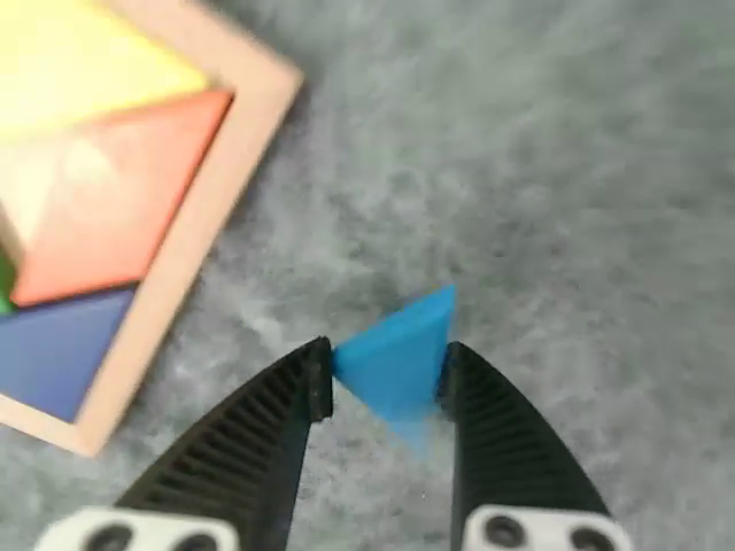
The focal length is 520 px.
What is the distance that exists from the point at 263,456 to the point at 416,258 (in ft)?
0.208

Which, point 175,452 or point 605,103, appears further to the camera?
point 605,103

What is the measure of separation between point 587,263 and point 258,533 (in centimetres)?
10.2

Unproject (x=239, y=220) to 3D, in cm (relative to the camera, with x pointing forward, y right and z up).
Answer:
(13.0, -3.0, 1.2)

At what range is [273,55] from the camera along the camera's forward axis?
11.2cm

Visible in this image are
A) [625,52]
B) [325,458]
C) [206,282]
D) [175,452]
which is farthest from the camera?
[325,458]

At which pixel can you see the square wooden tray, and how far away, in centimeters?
(194,230), 12.3 centimeters

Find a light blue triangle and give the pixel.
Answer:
[394, 364]

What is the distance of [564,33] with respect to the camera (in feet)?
0.366

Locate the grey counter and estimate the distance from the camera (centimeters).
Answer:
[574,171], 12.5 centimeters

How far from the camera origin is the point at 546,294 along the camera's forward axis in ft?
0.455

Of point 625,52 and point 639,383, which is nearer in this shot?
point 625,52

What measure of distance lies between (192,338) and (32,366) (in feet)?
0.136

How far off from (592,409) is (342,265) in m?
0.086

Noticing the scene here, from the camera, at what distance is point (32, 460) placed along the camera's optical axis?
16.5cm

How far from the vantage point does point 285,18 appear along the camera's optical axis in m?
0.110

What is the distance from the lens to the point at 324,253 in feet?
0.437

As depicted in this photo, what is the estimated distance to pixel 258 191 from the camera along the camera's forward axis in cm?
12.6

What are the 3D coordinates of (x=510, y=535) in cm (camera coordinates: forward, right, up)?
(7.4, 2.1, -3.8)

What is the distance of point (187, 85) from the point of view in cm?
10.9
